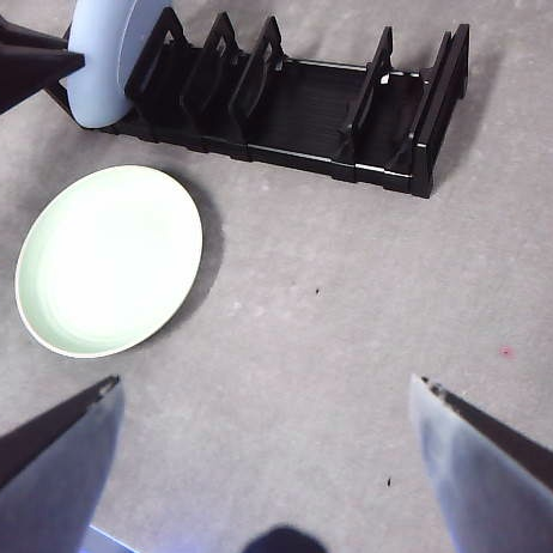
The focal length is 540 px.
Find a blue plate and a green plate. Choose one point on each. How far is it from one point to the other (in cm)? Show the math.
Blue plate: at (111, 55), depth ≈ 47.2 cm
Green plate: at (109, 260), depth ≈ 55.1 cm
Difference across the image ≈ 17.7 cm
Depth difference = 55.1 − 47.2 = 7.9 cm
Total distance = √(difference across the image² + depth difference²) = √(17.7² + 7.9²) = 19.4 cm
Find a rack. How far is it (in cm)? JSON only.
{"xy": [303, 101], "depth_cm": 54.1}
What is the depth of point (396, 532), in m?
0.396
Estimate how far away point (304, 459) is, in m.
0.431
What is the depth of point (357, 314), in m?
0.460
